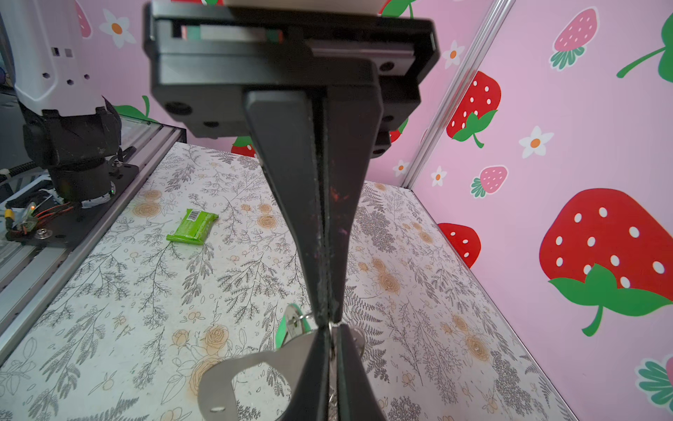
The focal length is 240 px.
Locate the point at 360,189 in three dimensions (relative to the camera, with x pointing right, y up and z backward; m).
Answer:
(0.010, 0.005, -0.082)

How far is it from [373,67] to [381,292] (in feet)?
1.350

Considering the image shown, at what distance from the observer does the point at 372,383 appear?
1.017ft

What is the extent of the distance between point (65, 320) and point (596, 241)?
0.758 meters

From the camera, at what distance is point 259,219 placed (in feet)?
1.569

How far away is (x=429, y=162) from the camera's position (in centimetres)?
79.5

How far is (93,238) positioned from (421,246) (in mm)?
617

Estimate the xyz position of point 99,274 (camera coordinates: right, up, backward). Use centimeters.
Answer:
(-30.5, -8.6, -30.7)

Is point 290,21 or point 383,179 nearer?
point 290,21

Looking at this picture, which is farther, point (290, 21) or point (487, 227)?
point (487, 227)

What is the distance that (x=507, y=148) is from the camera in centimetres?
56.0

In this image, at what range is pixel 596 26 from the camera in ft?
1.433

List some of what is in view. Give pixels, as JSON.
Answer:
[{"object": "green key", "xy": [287, 330]}]

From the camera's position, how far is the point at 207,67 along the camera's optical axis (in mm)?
68

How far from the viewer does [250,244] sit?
1.388 feet

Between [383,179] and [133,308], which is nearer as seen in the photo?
[133,308]

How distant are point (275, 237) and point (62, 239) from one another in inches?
11.41

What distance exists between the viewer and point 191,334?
28.8 cm
